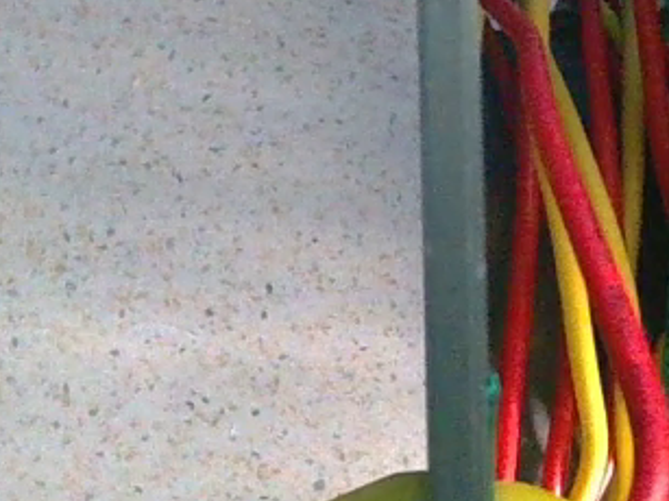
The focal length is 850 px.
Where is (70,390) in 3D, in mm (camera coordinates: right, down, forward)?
(-99, 53, 342)

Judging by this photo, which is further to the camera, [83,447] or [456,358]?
[83,447]

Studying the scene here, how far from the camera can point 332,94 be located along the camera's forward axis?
0.402m

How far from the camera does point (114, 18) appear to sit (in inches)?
15.38

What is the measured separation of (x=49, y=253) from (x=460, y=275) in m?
0.322

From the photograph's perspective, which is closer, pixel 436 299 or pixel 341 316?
pixel 436 299

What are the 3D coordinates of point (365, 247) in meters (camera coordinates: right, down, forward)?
(0.014, -0.002, 0.383)

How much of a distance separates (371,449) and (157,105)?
17.5cm

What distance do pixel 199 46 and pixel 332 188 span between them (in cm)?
8.9

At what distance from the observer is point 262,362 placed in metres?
0.360

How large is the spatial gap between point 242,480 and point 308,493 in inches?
1.04

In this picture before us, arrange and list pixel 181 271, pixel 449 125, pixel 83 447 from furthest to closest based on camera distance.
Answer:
pixel 181 271, pixel 83 447, pixel 449 125

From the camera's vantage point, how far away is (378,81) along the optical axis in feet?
1.345

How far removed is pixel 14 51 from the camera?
377 millimetres

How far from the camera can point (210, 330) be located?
0.359m

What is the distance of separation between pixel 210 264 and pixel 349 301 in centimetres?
6.1

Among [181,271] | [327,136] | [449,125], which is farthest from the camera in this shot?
[327,136]

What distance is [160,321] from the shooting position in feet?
1.170

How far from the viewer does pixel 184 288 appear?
0.362 meters

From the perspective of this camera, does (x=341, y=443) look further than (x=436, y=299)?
Yes

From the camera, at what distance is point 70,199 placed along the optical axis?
36.3 centimetres

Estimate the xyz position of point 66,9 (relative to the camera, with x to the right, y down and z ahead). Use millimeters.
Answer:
(-117, -106, 387)

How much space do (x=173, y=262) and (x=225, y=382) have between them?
0.054 m
